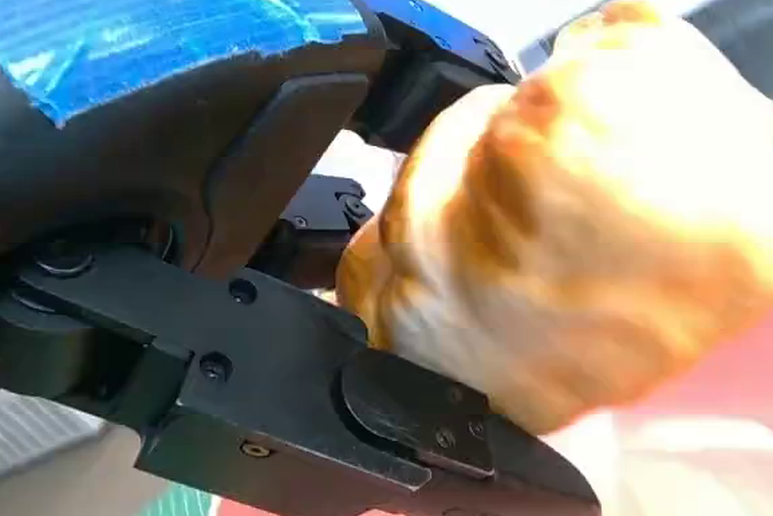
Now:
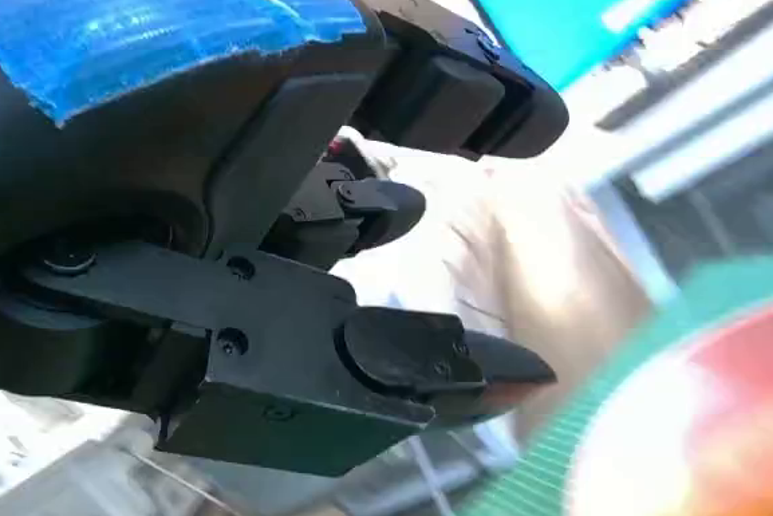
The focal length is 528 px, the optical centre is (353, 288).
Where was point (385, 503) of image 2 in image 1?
hidden
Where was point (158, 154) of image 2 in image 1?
on the gripper
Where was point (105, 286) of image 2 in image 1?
on the gripper
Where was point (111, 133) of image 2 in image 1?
on the gripper
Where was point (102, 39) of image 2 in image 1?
moved
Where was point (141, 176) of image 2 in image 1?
on the gripper
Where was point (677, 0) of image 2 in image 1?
out of view
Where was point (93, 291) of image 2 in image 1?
on the gripper
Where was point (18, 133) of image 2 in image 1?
on the gripper
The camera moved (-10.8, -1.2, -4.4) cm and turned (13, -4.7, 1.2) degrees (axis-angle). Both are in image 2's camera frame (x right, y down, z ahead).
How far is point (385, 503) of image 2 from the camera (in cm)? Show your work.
Match in image 1: hidden, so can't triangulate
Estimated depth: about 192.0 cm
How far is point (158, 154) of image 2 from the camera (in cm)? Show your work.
Match in image 1: it moves with the camera, so can't triangulate
Estimated depth: about 6.0 cm
